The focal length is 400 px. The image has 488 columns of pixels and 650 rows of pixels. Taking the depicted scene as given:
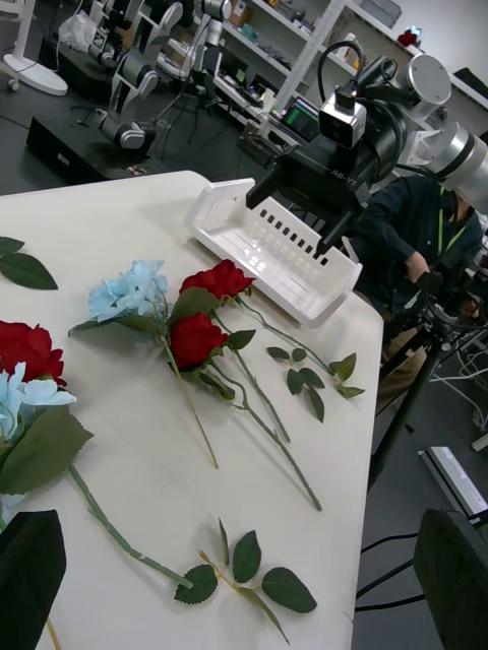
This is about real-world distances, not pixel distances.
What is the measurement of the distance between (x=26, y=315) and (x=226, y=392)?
276mm

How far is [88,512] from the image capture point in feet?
1.201

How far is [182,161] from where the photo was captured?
11.147ft

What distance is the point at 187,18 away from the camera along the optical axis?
2179mm

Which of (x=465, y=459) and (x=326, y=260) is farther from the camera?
(x=465, y=459)

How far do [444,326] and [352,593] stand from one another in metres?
0.899

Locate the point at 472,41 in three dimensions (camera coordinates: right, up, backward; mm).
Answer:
(2447, 3026, -4192)

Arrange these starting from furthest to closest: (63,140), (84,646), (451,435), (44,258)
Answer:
(451,435)
(63,140)
(44,258)
(84,646)

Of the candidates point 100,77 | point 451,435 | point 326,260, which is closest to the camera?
point 326,260

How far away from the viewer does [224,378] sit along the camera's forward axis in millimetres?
602

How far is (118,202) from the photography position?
2.666ft

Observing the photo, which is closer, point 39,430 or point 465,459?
point 39,430

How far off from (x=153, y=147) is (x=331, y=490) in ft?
10.603

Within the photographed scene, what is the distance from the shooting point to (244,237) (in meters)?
1.003

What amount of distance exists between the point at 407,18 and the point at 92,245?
5367 millimetres

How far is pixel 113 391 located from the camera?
476 mm

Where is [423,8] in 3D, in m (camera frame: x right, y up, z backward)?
(1.970, 3.445, -4.281)

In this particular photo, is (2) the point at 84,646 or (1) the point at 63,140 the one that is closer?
(2) the point at 84,646

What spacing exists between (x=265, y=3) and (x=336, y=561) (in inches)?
238.74

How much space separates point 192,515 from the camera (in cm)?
41.9

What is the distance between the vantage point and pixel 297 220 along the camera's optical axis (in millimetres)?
1000

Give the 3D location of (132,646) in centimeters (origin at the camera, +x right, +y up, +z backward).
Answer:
(-8.6, -25.5, -31.2)

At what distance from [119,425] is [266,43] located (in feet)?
19.190
